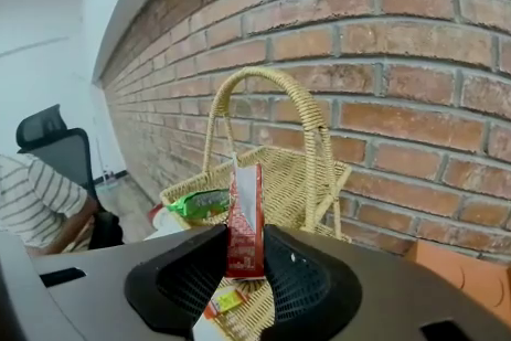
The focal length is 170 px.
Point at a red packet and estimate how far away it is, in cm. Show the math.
Position in the image: (245, 217)
Edge pixels: (229, 220), (263, 221)
Apparent size = √((263 - 229)² + (221 - 220)²) = 34 px
True size ≈ 2.3 cm
Distance from the camera = focal length × true size / apparent size = 170 × 2.3 / 34 = 11.5 cm
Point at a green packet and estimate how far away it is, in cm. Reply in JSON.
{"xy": [194, 206], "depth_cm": 14.6}
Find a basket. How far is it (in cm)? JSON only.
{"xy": [301, 184], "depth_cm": 22.9}
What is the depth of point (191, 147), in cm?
59.7
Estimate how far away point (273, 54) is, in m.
0.29
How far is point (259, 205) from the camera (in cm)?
10.8
